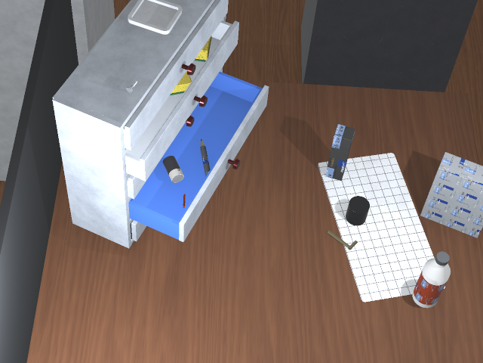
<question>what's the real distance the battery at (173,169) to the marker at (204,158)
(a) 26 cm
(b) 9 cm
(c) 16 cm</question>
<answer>(b) 9 cm</answer>
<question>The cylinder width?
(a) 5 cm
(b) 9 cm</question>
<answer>(a) 5 cm</answer>
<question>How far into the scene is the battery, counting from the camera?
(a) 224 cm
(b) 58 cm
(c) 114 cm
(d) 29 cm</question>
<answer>(a) 224 cm</answer>
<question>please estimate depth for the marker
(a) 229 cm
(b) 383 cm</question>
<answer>(a) 229 cm</answer>
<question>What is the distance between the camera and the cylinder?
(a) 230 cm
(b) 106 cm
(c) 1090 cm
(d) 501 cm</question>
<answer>(a) 230 cm</answer>
